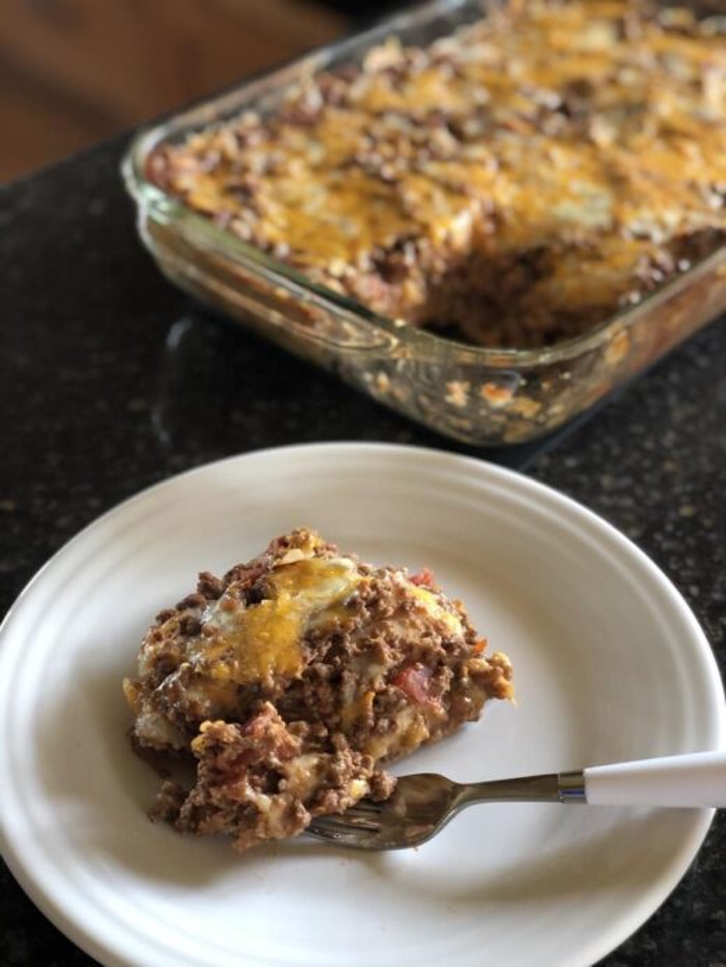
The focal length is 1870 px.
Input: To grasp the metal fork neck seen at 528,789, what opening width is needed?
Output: 0.009 m
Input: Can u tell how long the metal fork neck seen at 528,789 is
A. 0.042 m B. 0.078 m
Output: A.
